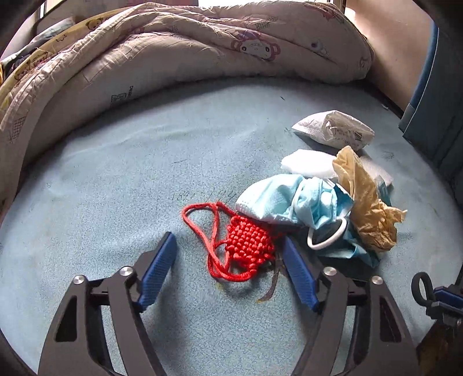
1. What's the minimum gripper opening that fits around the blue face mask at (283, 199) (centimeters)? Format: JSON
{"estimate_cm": 3.2}
